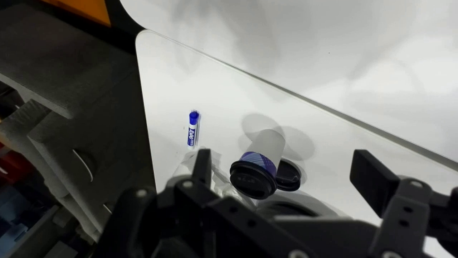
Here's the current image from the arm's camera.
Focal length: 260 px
Where in the image do you see a blue marker, and how far from the camera (in millimetres)?
[192, 129], 546 millimetres

